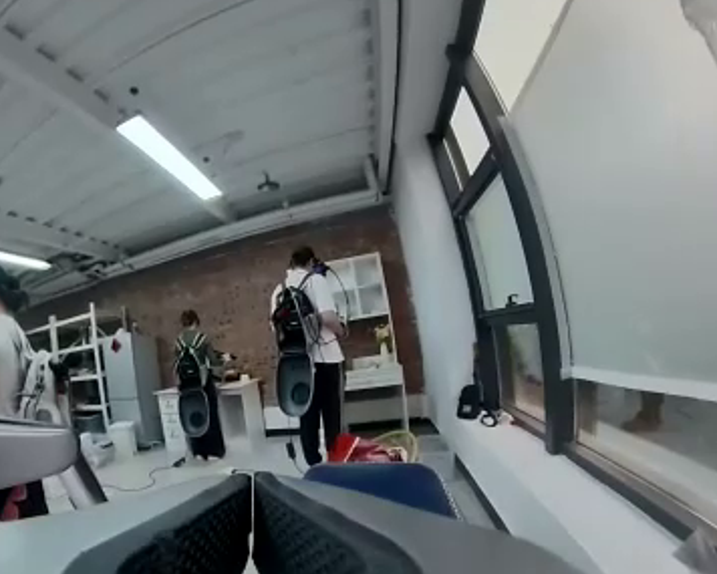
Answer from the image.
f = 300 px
Q1. camera to point (407, 137) distance pls
Tell me briefly.
A1. About 2.80 m.

Q2. Camera-to-point (287, 248) range? Tell me briefly.
A2. Close to 3.87 m.

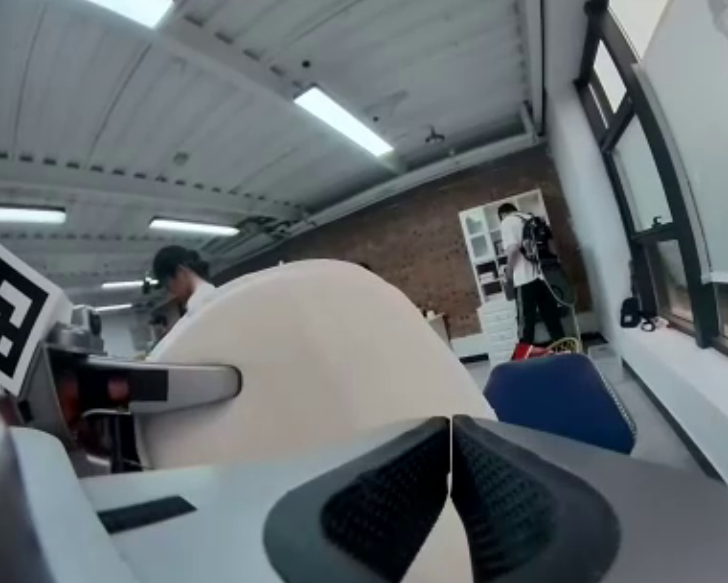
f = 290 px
Q3. camera to point (395, 227) distance pls
Tell me briefly.
A3. About 4.26 m.

Q4. Camera-to-chair at (562, 399) range? Tell me briefly.
A4. Close to 0.62 m.

